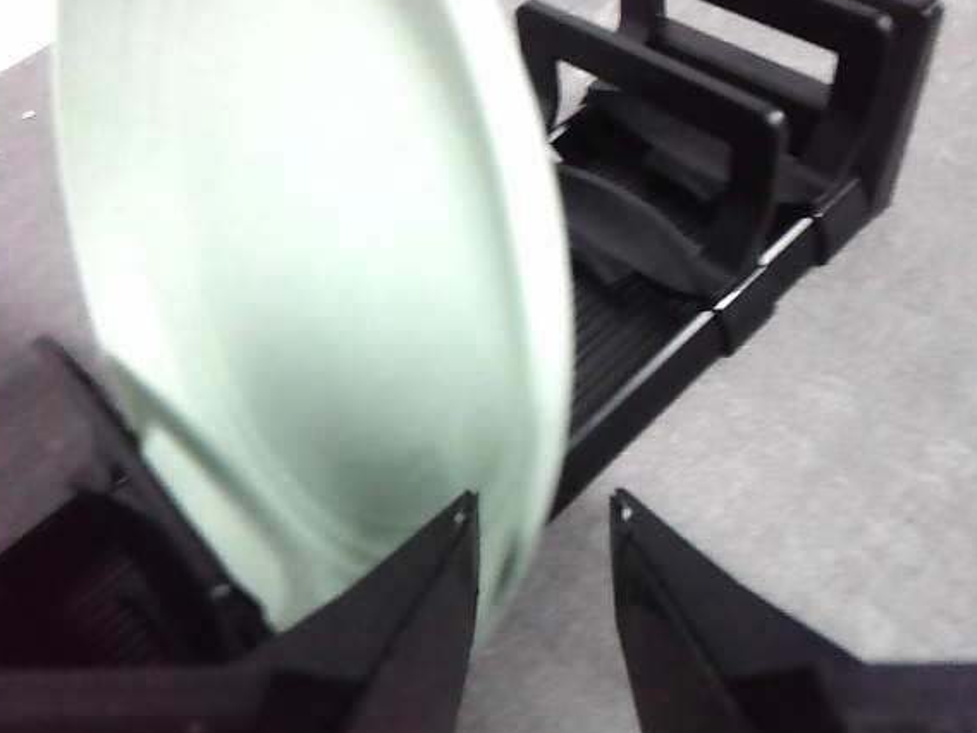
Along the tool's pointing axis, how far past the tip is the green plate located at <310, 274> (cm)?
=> 7.5
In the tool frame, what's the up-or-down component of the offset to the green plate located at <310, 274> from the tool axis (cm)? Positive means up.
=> +2.3
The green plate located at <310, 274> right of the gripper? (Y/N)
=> N
